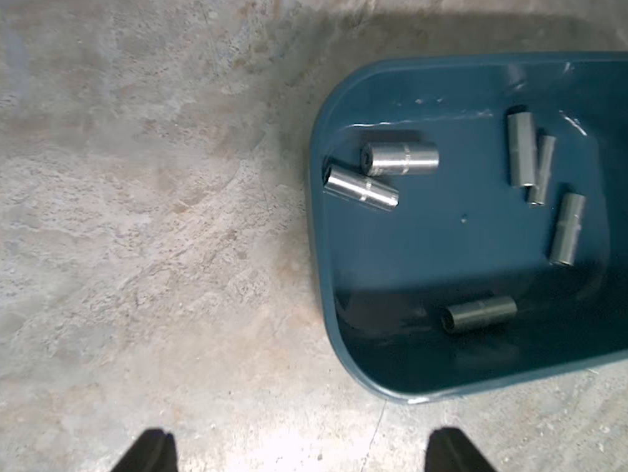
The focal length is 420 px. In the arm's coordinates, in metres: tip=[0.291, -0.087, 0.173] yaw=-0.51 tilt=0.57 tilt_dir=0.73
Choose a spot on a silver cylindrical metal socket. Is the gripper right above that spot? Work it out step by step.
Silver cylindrical metal socket: pixel (390, 158)
Where the gripper would land: (247, 317)
Gap right in the picture ≈ 0.087 m
Gap up in the picture ≈ 0.091 m
Picture right, in the arm's axes = (cos(yaw), sin(yaw)) = (cos(-0.51), sin(-0.51)) = (0.873, -0.488)
Picture up, in the arm's axes = (-sin(yaw), cos(yaw)) = (0.488, 0.873)
Move = gap right × picture right + gap up × picture up = 0.087 × (0.873, -0.488) + 0.091 × (0.488, 0.873) = (0.120, 0.037) m
Goal = tip + move = (0.291, -0.087) + (0.120, 0.037) = (0.411, -0.050) m
Distance to move = √(0.120² + 0.037²) = 0.126 m
Lined up (within 0.02 m)? 0.126 ≥ 0.02, so no
